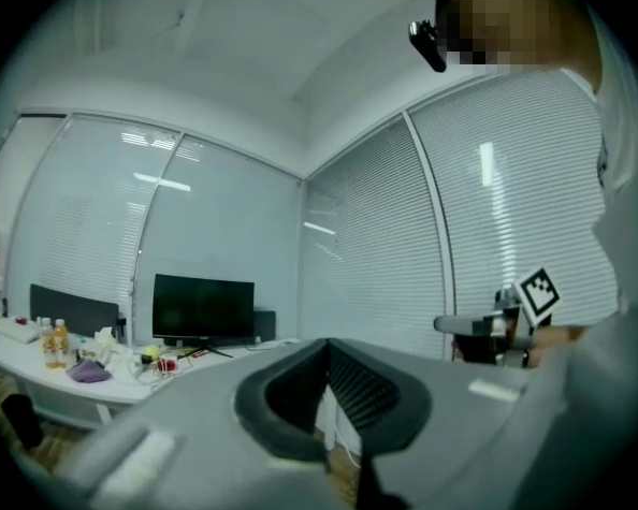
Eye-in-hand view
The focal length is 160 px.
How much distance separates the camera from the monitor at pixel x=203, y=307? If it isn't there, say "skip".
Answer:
0.793 meters.
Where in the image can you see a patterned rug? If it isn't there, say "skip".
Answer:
skip
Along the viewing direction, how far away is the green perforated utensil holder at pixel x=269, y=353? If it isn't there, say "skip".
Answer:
skip
